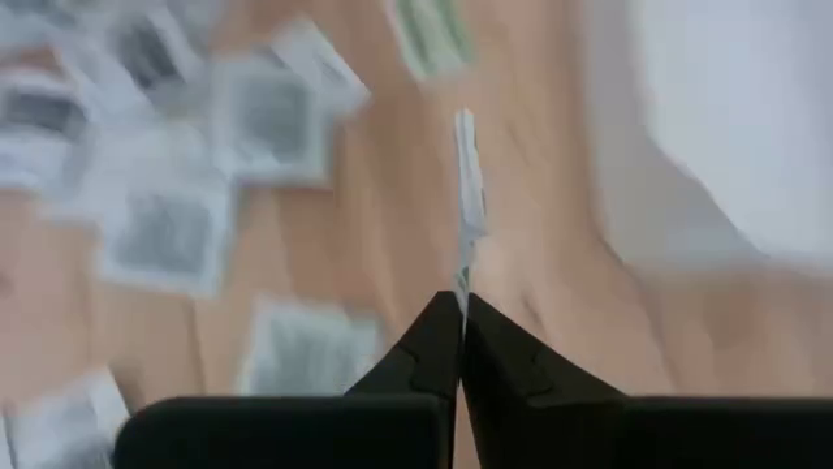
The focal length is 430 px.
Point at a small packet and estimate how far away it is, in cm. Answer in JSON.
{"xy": [270, 123], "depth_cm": 20.2}
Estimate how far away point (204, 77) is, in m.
0.20
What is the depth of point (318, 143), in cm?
20.1
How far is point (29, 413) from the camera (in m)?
0.17
